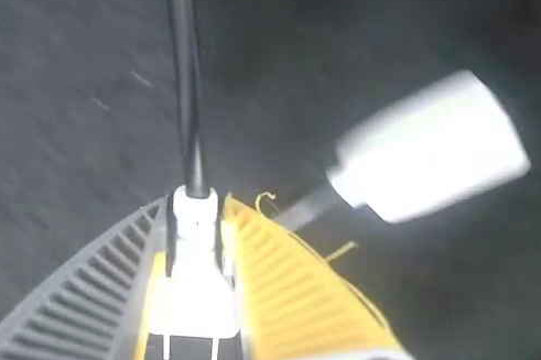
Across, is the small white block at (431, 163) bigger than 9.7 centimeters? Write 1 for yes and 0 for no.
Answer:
0
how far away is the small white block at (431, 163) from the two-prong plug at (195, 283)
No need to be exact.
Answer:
About 8 centimeters.
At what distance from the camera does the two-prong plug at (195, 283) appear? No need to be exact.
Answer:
13 centimeters or so.
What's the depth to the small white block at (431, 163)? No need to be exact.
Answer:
About 16 centimeters.
